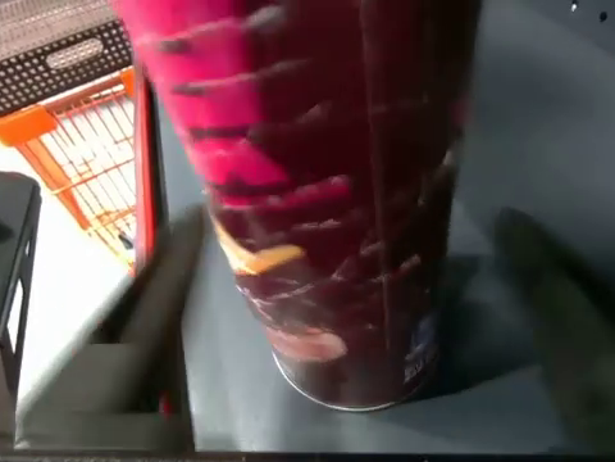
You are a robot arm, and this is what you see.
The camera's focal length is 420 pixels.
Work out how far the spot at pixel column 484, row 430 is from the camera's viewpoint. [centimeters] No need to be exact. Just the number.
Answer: 14
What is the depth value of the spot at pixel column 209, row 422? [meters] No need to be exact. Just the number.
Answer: 0.16
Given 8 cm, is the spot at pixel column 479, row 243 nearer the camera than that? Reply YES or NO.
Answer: NO
